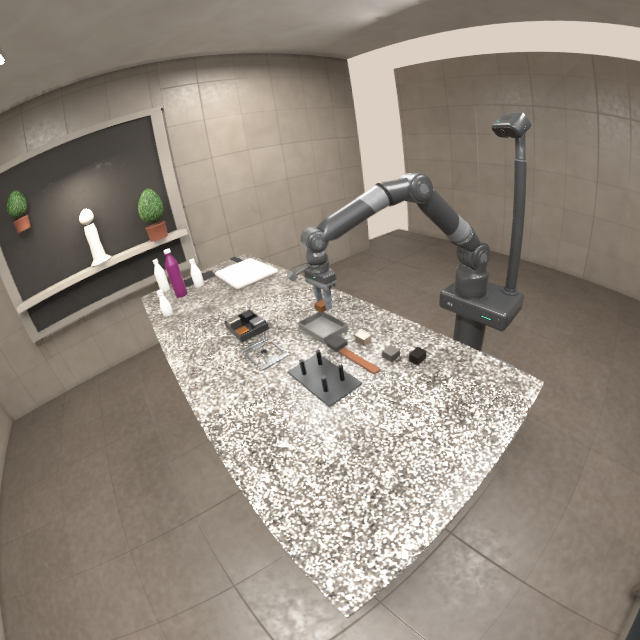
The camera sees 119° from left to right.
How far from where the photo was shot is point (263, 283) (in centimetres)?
152.1

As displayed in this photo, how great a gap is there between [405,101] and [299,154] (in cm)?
208.0

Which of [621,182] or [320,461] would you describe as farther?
[621,182]

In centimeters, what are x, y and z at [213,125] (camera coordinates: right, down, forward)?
(-102.0, -186.3, 241.3)

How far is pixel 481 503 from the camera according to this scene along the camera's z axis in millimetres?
1155

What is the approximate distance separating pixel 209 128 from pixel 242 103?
1.468 feet

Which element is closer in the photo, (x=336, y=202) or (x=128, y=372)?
(x=128, y=372)

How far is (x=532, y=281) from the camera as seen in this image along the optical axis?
288.1cm

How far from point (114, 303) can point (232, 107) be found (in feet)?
7.262

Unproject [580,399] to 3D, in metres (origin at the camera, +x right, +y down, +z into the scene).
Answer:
(1.737, 0.530, 1.481)

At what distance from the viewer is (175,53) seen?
1.767m

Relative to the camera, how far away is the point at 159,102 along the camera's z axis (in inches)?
79.04

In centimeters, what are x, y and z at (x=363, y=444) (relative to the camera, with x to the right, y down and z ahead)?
(9.9, 28.3, 65.6)

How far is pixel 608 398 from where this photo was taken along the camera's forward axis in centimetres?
139.9

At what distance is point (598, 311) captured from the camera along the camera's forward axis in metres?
2.201

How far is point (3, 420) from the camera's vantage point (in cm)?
176.2

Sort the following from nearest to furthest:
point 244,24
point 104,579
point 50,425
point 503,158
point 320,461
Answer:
point 320,461
point 104,579
point 244,24
point 50,425
point 503,158

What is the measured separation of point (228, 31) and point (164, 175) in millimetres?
1384

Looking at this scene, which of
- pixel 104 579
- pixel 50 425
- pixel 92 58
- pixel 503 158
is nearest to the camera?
pixel 104 579

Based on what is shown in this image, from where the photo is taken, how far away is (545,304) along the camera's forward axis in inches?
97.11

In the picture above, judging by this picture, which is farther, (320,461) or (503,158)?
(503,158)

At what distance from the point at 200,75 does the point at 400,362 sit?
305.5cm

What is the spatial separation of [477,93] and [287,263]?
10.834ft
